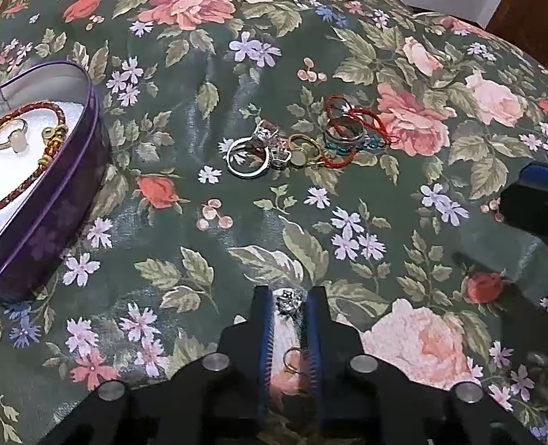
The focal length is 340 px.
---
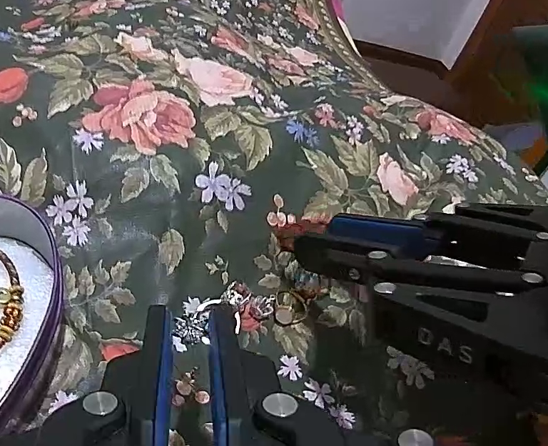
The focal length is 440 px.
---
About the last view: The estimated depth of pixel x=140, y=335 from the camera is 0.172 m.
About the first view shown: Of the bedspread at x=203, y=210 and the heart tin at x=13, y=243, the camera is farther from the bedspread.
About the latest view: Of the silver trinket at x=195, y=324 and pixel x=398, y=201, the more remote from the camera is pixel x=398, y=201.
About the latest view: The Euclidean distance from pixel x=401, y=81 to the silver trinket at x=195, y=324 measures 2.062 m.
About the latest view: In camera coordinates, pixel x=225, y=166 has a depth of 0.217 m.
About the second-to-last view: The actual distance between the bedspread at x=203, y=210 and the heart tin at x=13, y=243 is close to 0.077 m.
